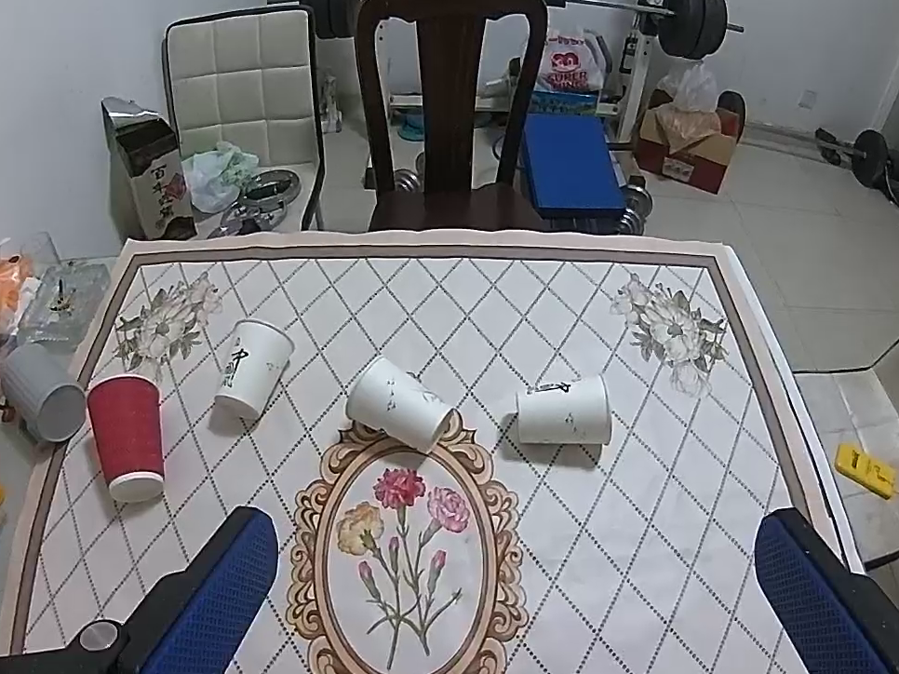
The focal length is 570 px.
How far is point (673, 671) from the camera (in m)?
0.44
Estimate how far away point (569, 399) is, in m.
0.55
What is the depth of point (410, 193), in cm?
139.5
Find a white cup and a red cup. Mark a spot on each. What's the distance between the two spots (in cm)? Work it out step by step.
White cup: at (558, 414), depth ≈ 54.5 cm
Red cup: at (125, 402), depth ≈ 47.1 cm
Gap across the image ≈ 42.9 cm
Depth gap = 54.5 - 47.1 = 7.4 cm
Distance = sqrt(gap across the image^2 + depth gap^2) = sqrt(42.9^2 + 7.4^2) = 43.5 cm
